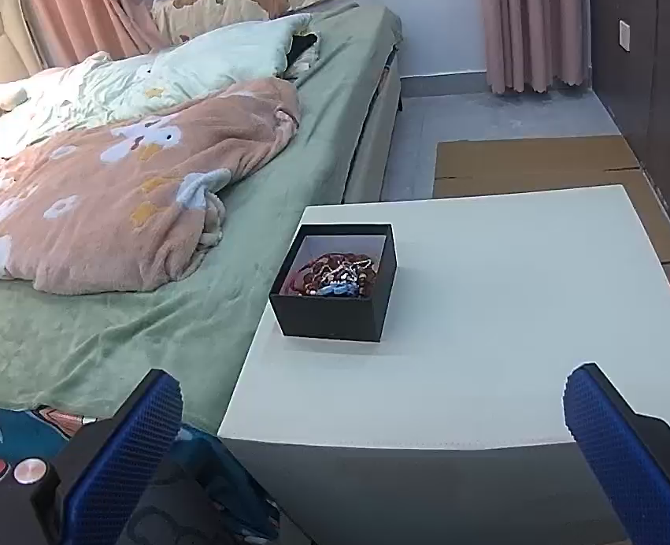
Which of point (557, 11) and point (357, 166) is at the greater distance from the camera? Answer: Point (557, 11)
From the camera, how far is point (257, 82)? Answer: 0.977m
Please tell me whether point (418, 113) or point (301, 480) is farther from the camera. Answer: Point (418, 113)
